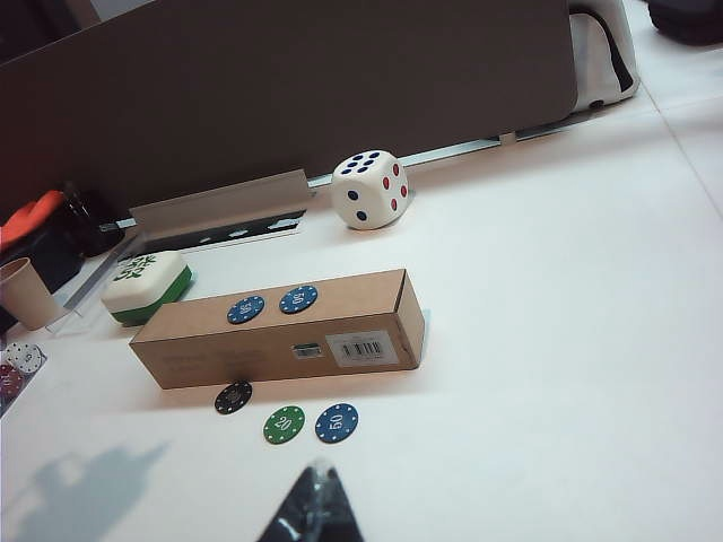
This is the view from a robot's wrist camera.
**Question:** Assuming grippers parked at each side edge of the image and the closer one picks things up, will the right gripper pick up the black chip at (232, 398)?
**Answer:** No

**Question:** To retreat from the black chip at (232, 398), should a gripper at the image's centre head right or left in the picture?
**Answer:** Right

